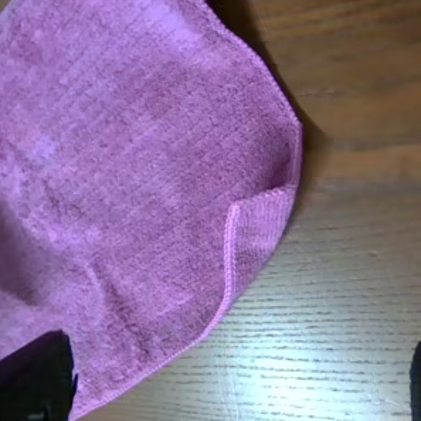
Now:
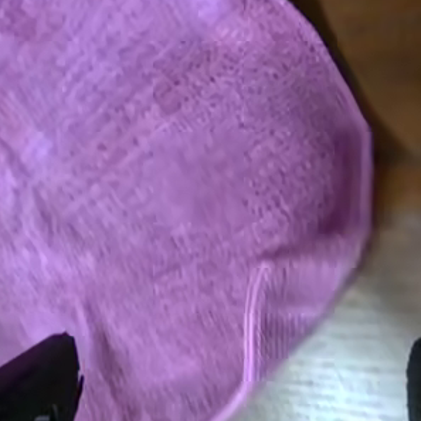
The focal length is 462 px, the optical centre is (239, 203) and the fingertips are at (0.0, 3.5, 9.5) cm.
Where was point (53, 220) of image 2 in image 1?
[60, 203]
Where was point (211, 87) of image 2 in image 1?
[189, 98]
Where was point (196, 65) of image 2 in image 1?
[176, 83]
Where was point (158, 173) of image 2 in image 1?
[150, 162]
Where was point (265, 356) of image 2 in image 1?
[239, 277]
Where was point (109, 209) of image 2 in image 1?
[110, 191]
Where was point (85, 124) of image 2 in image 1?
[88, 127]
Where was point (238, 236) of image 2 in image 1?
[216, 201]
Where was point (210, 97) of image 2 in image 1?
[188, 105]
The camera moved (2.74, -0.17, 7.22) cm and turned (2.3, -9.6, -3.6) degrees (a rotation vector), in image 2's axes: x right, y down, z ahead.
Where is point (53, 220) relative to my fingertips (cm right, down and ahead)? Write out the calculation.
Match in image 1: (60, 203)
Lens distortion: small
Without the rotation = (60, 203) rotated by (-2.3, 9.6, 3.6) degrees = (144, 213)
Shift in x = 144 - 53 = 91 px
Pixels from centre = 144 - 239 = -95 px
Depth = (focal length × move right - pixels from centre × move ahead) / shift = (462 × 2.74 - (-95) × 7.22) / 91 = (1265.88 - (-685.9)) / 91 = 1951.78 / 91 = 21.4 cm
Right of the camera = (x - centre x) × depth / focal length = (53 - 239) × 21.4 / 462 = -8.6 cm
Down from the camera = (y - centre y) × depth / focal length = (220 - 203) × 21.4 / 462 = 0.8 cm
From the fingertips = (right, down, depth) - fingertips = (-8.6, 0.8, 21.4) - (0.0, 3.5, 9.5) = (-8.6, -2.7, 11.9) cm
Would the fingertips close on that exact spot? no
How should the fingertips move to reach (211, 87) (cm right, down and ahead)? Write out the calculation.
Match in image 1: (189, 98)
Lens distortion: small
Without the rotation = (189, 98) rotated by (-2.3, 9.6, 3.6) degrees = (273, 117)
Shift in x = 273 - 211 = 62 px
Pixels from centre = 273 - 239 = 34 px
Depth = (focal length × move right - pixels from centre × move ahead) / shift = (462 × 2.74 - 34 × 7.22) / 62 = (1265.88 - 245.48) / 62 = 1020.4 / 62 = 16.5 cm
Right of the camera = (x - centre x) × depth / focal length = (211 - 239) × 16.5 / 462 = -1.0 cm
Down from the camera = (y - centre y) × depth / focal length = (87 - 203) × 16.5 / 462 = -4.1 cm
From the fingertips = (right, down, depth) - fingertips = (-1.0, -4.1, 16.5) - (0.0, 3.5, 9.5) = (-1.0, -7.6, 7.0) cm
Would the fingertips close on that exact spot? no
